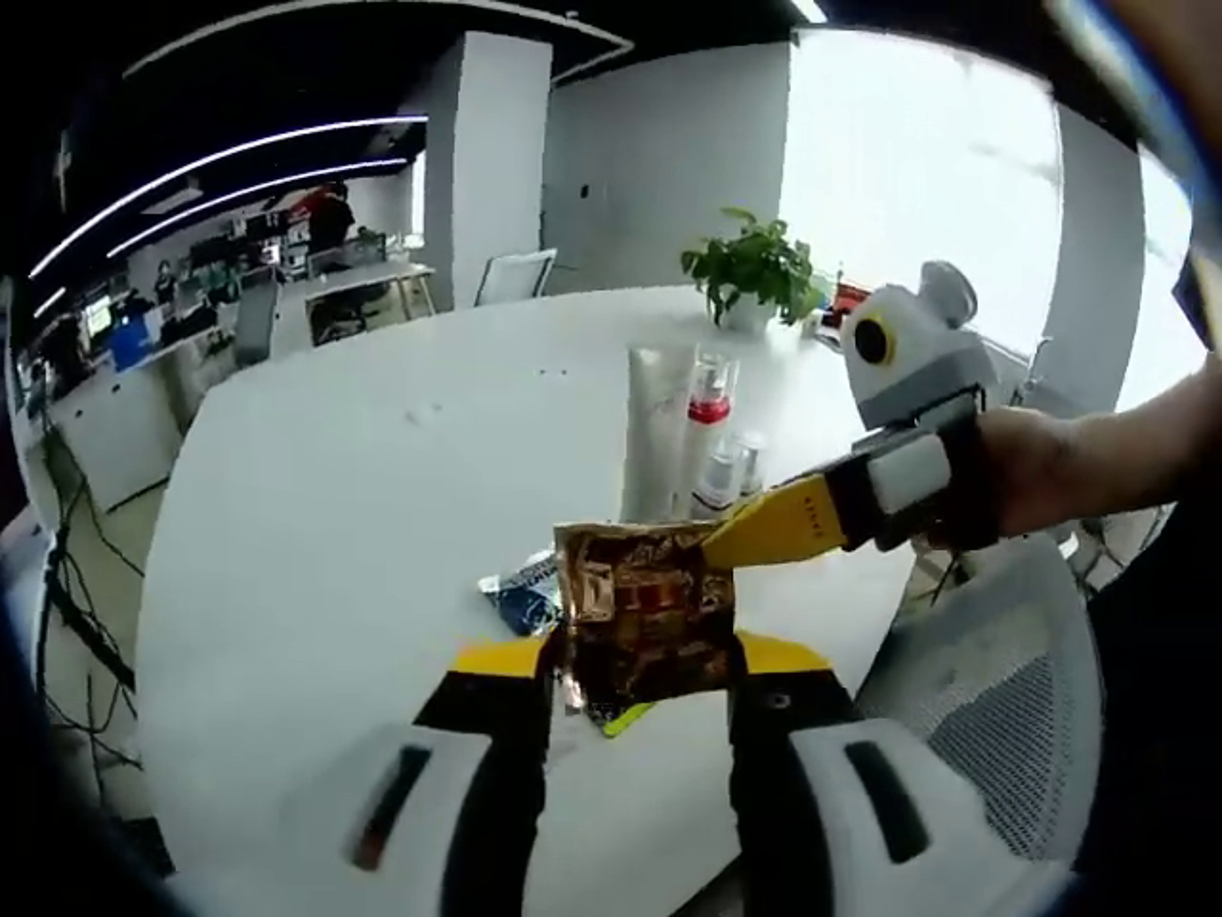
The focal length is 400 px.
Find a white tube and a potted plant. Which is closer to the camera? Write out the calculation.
White tube: at (659, 371), depth: about 26.4 cm
Potted plant: at (753, 277), depth: about 89.8 cm
Compare the depths: 26.4 < 89.8
Closer: white tube
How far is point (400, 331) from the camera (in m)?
0.876
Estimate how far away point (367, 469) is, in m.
0.418
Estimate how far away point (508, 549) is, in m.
0.345
